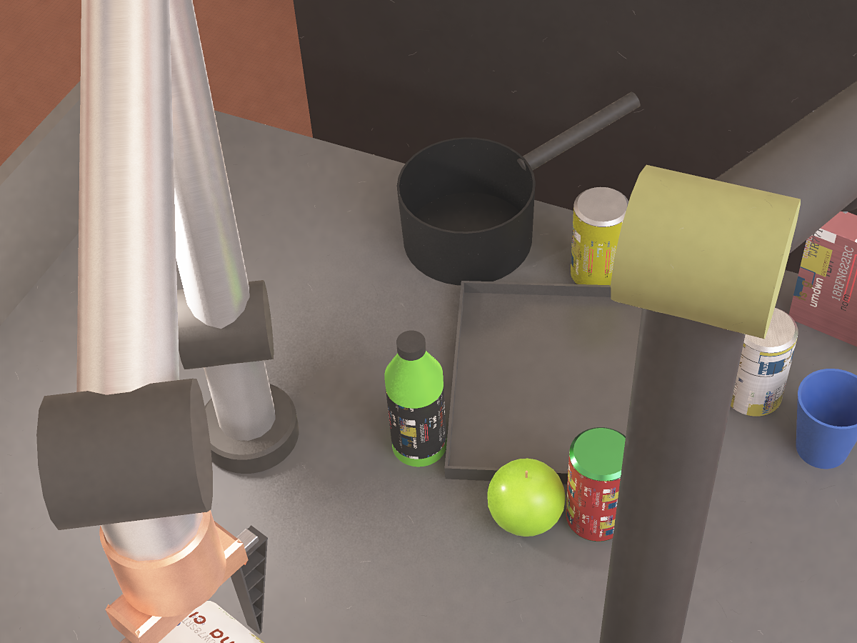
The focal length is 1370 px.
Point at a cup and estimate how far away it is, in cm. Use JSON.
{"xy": [830, 408], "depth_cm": 151.4}
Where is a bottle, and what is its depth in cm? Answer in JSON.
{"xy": [416, 402], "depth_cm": 144.1}
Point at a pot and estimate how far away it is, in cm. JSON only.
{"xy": [480, 201], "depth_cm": 179.4}
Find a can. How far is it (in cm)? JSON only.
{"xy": [765, 367], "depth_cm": 148.3}
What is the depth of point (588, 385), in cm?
159.0
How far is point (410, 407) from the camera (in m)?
1.45
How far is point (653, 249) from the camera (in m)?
0.68
